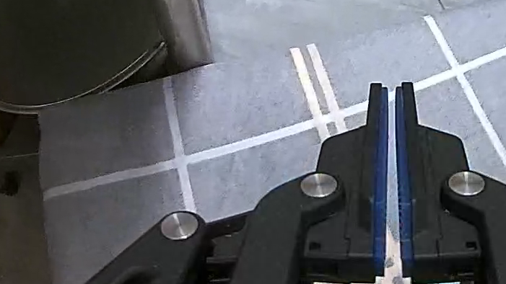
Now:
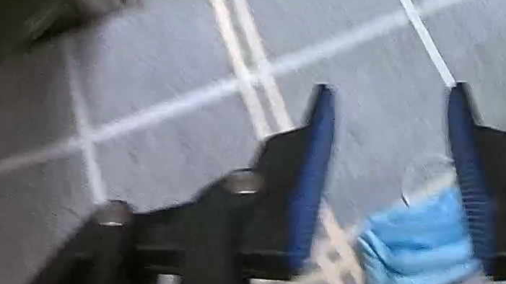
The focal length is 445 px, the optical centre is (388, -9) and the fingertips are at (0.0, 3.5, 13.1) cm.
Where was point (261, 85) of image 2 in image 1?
[334, 125]
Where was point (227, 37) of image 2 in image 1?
[304, 85]
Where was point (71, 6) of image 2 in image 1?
[167, 52]
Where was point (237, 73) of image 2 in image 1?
[313, 115]
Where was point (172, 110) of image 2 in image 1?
[257, 142]
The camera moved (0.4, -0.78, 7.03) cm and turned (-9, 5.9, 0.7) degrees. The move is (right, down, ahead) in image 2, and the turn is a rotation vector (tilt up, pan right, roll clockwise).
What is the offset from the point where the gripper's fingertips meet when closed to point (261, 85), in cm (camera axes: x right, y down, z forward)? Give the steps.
In image 1: (334, 125)
Lens distortion: too large to triangulate
Depth by eye ~ 27.3 cm
Right of the camera ~ -8.1 cm
Down from the camera ~ 6.1 cm
From the fingertips = (right, down, depth) - fingertips = (-8.1, 6.1, 27.3) - (0.0, 3.5, 13.1) = (-8.1, 2.6, 14.2) cm
Between the fingers? no
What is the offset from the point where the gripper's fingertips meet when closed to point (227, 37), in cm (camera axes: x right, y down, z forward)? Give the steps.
In image 1: (304, 85)
Lens distortion: too large to triangulate
Depth by eye ~ 28.5 cm
Right of the camera ~ -10.9 cm
Down from the camera ~ 3.1 cm
From the fingertips = (right, down, depth) - fingertips = (-10.9, 3.1, 28.5) - (0.0, 3.5, 13.1) = (-10.9, -0.4, 15.4) cm
Between the fingers? no
